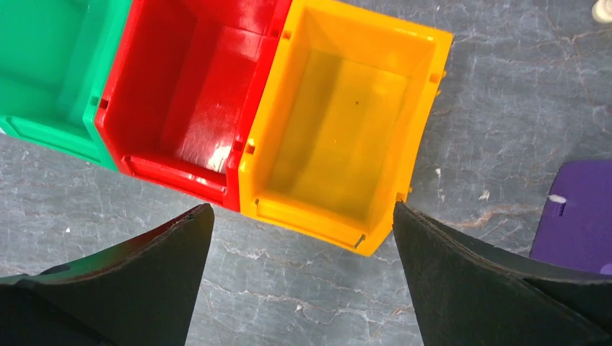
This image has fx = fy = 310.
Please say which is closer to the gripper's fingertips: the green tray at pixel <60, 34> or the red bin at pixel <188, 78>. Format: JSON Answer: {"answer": "red bin"}
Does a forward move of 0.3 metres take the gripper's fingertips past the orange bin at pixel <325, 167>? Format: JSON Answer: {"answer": true}
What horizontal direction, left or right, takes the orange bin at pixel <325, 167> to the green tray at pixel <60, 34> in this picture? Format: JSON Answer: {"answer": "left"}
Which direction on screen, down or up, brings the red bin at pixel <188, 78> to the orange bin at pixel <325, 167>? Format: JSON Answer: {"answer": "down"}
